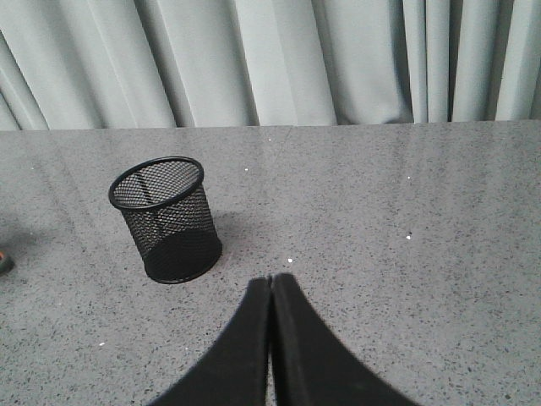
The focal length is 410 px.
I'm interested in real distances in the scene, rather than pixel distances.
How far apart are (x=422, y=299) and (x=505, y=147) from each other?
0.277 meters

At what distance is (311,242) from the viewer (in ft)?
1.392

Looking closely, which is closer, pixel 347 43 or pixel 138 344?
pixel 138 344

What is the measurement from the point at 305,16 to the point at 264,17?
5.8 cm

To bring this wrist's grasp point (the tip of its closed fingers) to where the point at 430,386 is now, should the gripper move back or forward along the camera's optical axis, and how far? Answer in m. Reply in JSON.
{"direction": "forward", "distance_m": 0.167}

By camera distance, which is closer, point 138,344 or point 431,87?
point 138,344

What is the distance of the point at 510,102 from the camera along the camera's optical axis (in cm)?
58.3

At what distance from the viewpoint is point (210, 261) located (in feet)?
1.358

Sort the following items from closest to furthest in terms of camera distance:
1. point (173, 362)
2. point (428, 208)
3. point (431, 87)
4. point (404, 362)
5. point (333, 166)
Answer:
point (404, 362), point (173, 362), point (428, 208), point (333, 166), point (431, 87)

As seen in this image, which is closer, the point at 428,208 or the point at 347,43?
the point at 428,208

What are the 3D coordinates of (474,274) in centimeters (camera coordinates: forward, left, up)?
(35.9, -17.3, -6.9)

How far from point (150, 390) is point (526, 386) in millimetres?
262

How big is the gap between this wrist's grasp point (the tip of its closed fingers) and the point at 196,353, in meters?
0.245

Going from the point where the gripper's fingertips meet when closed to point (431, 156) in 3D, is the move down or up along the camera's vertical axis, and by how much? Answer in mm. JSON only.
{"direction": "up", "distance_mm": 79}

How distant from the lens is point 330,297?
0.361m

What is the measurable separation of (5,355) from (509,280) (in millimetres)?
434

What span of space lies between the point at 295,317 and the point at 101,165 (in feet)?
2.041

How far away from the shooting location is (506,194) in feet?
1.451

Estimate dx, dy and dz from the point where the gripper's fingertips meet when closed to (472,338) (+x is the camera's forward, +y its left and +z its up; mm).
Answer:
(192, -146, -75)

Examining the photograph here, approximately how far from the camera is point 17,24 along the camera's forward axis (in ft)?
2.213

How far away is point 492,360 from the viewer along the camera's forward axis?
29.3 centimetres

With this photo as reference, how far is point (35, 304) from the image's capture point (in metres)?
0.408

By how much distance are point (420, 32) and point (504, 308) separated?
0.388 m

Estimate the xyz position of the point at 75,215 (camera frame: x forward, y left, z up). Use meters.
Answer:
(0.535, 0.254, -0.027)

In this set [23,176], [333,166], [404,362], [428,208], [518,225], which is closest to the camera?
[404,362]

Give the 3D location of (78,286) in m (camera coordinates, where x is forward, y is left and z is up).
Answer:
(0.421, 0.197, -0.093)

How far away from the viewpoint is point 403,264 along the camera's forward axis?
1.246 feet
